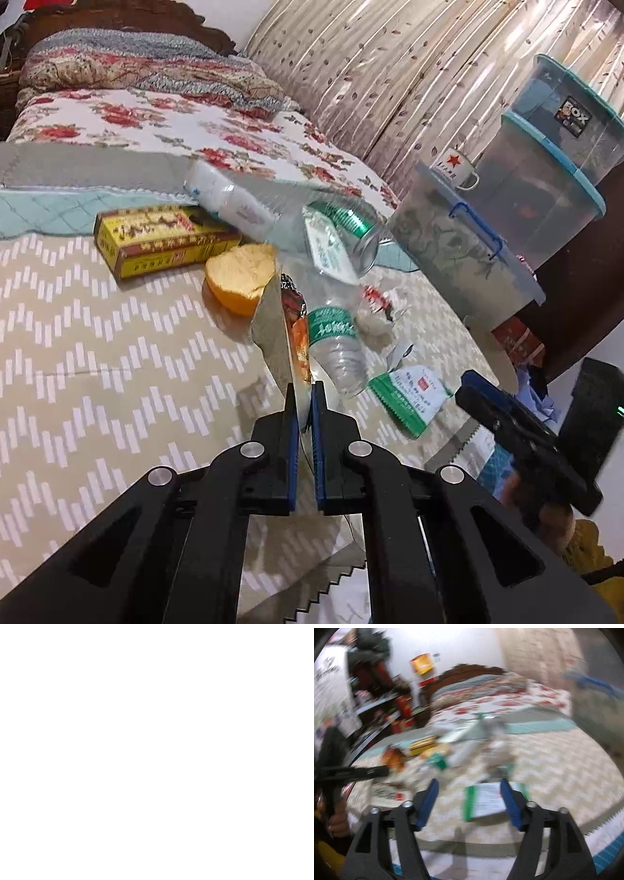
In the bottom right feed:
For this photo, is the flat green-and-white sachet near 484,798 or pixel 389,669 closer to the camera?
flat green-and-white sachet near 484,798
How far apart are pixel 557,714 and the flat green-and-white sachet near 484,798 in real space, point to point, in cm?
45.6
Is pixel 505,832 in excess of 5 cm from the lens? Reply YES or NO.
YES.
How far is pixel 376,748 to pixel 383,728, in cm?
107.7
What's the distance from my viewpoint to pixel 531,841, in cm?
4.2
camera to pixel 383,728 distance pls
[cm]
133.7
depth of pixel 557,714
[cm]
37.4
